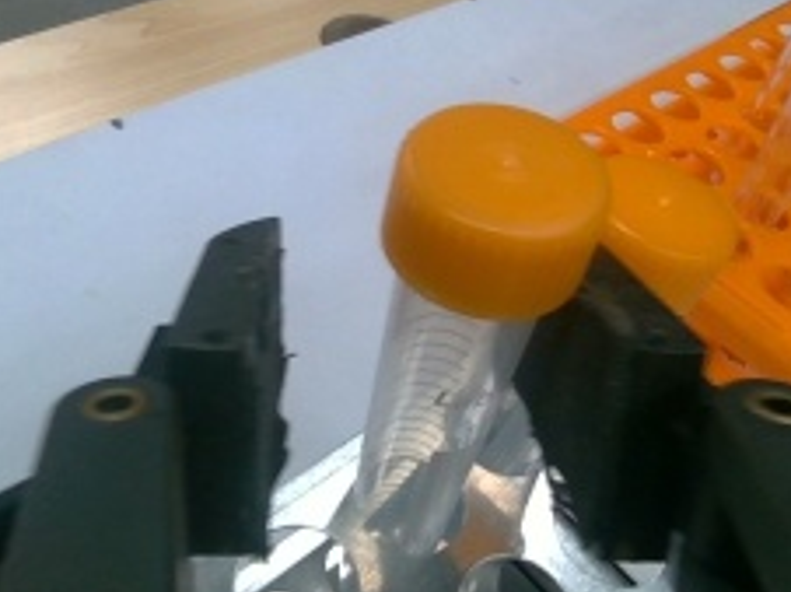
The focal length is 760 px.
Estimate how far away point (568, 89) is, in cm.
34.2
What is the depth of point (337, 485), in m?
0.124
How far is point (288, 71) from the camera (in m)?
0.327
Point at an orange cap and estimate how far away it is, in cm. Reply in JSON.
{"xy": [498, 194], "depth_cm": 7.8}
